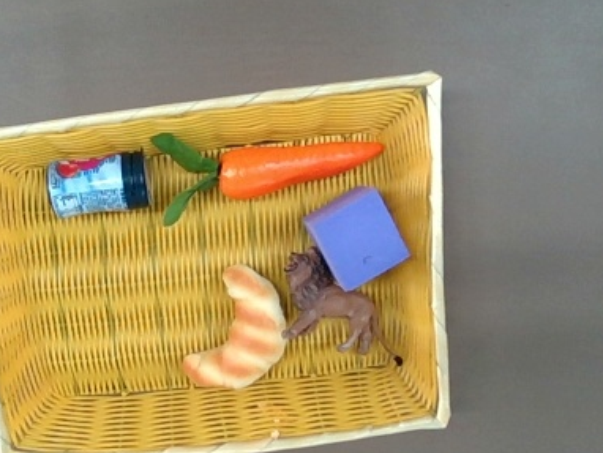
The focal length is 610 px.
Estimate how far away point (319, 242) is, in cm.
49.0
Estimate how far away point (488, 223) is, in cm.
54.4
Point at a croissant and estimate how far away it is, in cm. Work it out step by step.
Position in the image: (256, 344)
Endpoints: (219, 386), (267, 281)
Apparent size = √((267 - 219)² + (386 - 281)²) = 115 px
Actual size ≈ 10.3 cm
Distance from the camera = focal length · actual size / apparent size = 610 · 10.3 / 115 = 54.6 cm
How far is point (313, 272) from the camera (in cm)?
51.9
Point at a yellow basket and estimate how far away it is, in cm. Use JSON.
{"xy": [90, 305], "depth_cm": 55.7}
